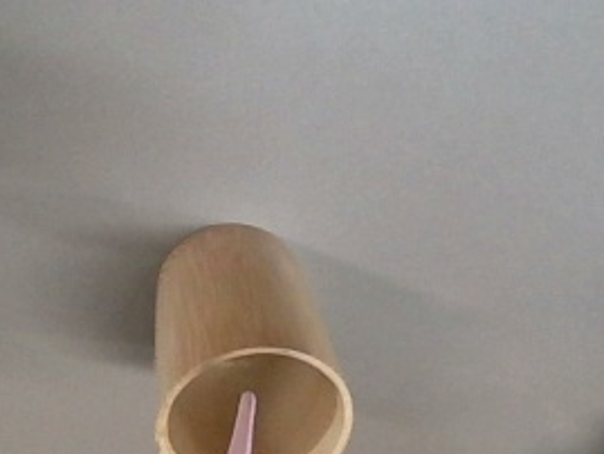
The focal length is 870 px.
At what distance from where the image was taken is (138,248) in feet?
1.49

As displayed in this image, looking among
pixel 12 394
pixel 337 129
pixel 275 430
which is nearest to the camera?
pixel 275 430

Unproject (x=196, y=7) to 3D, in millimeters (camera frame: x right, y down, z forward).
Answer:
(-50, -103, 410)

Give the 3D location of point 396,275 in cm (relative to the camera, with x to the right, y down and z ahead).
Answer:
(5.2, 2.7, 48.3)

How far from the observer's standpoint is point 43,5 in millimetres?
399

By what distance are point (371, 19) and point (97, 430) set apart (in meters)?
0.27

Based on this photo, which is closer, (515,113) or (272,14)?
(272,14)

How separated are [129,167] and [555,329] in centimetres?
26.4

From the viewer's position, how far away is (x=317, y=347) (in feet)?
1.19

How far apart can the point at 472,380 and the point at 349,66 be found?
20.7 centimetres

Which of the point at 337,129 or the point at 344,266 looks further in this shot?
the point at 344,266

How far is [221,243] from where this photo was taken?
0.44 metres

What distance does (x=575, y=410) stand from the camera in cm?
54.0

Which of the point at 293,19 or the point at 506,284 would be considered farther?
the point at 506,284

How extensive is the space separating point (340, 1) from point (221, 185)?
10.9cm

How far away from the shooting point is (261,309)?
373mm

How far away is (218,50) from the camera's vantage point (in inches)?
16.52

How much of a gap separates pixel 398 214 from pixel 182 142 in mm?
121

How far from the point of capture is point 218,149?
439mm

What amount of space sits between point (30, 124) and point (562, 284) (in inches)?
11.99

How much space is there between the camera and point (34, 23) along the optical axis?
0.40 metres

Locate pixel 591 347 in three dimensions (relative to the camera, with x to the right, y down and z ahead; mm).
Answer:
(173, 72, 523)

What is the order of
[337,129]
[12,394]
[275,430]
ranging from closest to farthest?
1. [275,430]
2. [337,129]
3. [12,394]
